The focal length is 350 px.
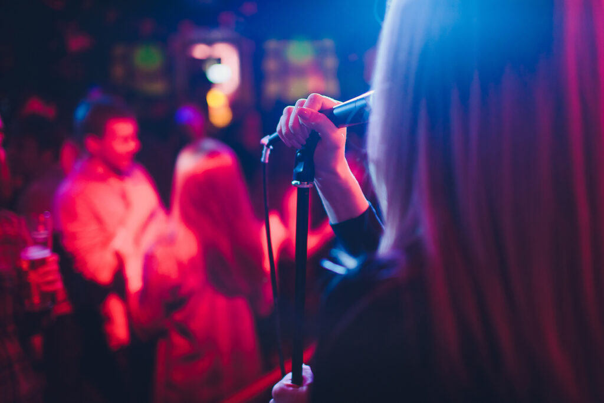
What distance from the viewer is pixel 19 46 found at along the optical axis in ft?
7.32

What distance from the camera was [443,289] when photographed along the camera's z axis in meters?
0.41

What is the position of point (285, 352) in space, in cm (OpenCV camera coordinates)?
(-14, 131, 306)

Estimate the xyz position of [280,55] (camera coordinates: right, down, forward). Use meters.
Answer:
(-0.19, -1.25, 3.03)

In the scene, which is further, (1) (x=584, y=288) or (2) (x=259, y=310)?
(2) (x=259, y=310)

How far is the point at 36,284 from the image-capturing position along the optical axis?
2184mm

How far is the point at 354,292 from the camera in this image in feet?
1.42

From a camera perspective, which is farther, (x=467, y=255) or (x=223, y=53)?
(x=223, y=53)

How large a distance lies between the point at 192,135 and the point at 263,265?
1.20 metres

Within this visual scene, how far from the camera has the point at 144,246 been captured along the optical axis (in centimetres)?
256

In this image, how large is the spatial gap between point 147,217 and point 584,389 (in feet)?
8.58

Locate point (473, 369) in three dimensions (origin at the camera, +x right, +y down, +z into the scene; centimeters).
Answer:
(20, 20, 42)

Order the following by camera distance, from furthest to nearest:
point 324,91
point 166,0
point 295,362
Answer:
point 324,91 → point 166,0 → point 295,362

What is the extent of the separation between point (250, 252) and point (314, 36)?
189 centimetres

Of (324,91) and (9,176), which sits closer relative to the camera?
(9,176)

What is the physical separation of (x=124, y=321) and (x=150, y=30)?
2.18 m

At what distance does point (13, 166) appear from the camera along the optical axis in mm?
2186

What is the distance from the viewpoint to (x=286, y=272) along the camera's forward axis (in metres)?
2.82

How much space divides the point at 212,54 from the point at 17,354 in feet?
7.97

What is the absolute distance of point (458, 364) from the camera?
408mm

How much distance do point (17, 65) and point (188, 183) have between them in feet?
4.15

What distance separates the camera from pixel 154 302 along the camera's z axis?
2.58 metres

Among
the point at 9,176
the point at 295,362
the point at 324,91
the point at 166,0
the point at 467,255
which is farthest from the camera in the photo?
the point at 324,91
